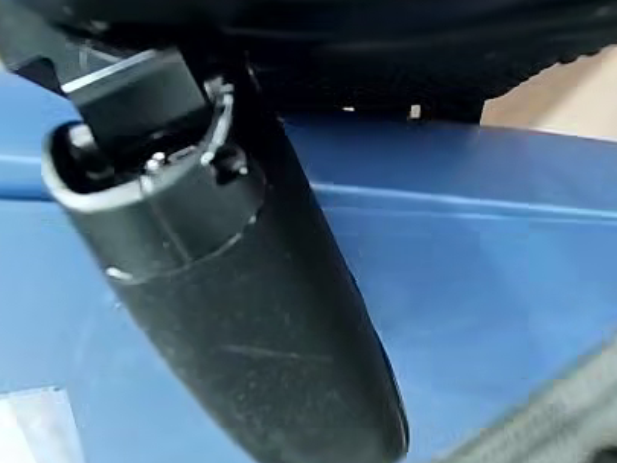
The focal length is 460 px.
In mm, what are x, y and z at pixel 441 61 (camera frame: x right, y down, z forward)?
(18, -23, 60)

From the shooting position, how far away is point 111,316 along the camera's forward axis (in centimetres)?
9.9

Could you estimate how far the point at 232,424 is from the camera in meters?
0.089

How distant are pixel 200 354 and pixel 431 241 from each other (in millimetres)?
55

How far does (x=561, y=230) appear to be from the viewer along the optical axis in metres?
0.106

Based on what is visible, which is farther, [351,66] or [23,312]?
[23,312]

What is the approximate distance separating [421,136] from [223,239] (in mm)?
53

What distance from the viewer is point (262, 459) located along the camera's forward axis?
97 mm

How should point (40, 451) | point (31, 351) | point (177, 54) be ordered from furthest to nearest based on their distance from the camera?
point (40, 451) > point (31, 351) > point (177, 54)

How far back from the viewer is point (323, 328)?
0.082m

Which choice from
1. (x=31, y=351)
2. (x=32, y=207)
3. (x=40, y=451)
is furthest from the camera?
(x=40, y=451)

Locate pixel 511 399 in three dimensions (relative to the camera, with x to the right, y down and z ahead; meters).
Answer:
(0.073, 0.060, 0.162)

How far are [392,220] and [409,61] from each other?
1.62 inches

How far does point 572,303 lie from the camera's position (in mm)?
130

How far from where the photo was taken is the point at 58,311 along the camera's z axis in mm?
95

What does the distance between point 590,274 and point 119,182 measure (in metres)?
0.121

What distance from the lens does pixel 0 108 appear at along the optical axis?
0.242 ft

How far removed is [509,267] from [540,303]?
0.99 inches

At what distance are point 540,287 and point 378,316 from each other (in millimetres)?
47

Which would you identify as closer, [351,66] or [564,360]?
[351,66]

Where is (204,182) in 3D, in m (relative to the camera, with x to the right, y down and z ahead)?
(-0.013, -0.006, 0.057)

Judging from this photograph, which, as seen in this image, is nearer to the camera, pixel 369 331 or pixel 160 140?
pixel 160 140

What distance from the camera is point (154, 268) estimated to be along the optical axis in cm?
6.4
